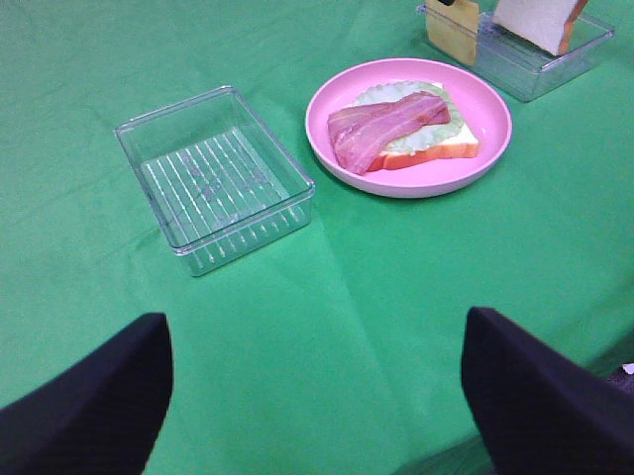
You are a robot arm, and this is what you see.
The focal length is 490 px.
**Question:** How far ahead of the fingertips, along the gripper's axis, is the open-faced sandwich at (403, 124)? Report lengths in m.
**Answer:** roughly 0.401 m

**Question:** Sideways, where's the open-faced sandwich at (403, 124) compared to the fingertips? Report lengths in m.
**Answer:** right 0.097 m

